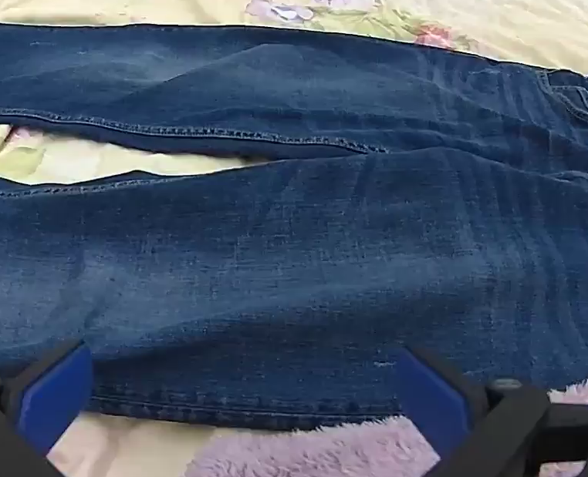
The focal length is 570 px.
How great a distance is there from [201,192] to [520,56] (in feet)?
1.573

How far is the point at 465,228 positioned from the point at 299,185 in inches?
4.88

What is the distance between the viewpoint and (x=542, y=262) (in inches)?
14.97

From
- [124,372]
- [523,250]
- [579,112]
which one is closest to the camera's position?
[124,372]

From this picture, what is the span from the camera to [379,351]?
33.9cm

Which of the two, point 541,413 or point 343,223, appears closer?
point 541,413

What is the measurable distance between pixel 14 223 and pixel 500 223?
1.170ft

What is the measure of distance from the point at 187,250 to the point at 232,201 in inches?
1.90

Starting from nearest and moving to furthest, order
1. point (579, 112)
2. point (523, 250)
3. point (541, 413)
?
1. point (541, 413)
2. point (523, 250)
3. point (579, 112)

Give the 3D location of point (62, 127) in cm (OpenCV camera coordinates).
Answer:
(-20.8, -9.9, 47.9)

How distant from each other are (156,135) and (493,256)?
0.295 metres

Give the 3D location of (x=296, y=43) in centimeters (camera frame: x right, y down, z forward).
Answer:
(0.5, -21.7, 61.3)

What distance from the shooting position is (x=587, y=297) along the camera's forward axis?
1.233 ft

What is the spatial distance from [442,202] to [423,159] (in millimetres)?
38

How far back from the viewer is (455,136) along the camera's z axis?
498mm

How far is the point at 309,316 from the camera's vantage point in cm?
34.3

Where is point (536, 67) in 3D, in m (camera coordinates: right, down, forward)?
(0.300, -0.203, 0.631)

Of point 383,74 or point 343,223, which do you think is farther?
point 383,74

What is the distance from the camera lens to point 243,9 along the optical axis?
26.02 inches

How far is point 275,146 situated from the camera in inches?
18.42

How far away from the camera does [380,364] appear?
335 mm

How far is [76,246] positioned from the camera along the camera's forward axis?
0.382 m

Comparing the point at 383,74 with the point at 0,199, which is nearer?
the point at 0,199
